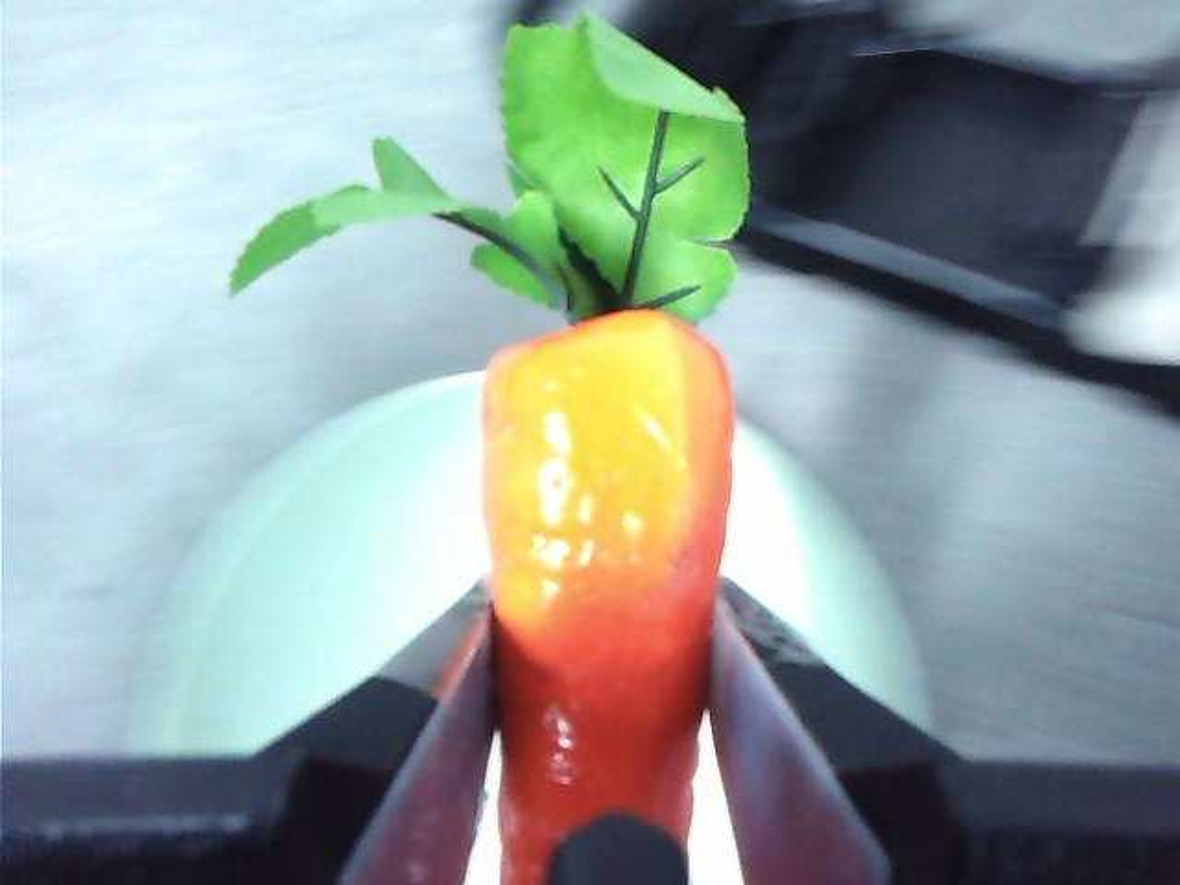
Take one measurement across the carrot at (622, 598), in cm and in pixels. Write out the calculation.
Real size ≈ 2.9 cm
Endpoints: (493, 598), (712, 598)
Size in pixels = 712 - 493 = 219 px
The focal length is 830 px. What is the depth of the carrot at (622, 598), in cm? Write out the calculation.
Distance = focal length * real size / size in pixels = 830 * 2.9 / 219 = 11.0 cm
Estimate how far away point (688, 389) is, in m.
0.106
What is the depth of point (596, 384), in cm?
10.5
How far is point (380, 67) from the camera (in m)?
0.391
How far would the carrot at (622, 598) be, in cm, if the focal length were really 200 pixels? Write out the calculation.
Distance = focal length * real size / size in pixels = 200 * 2.9 / 219 = 2.6 cm
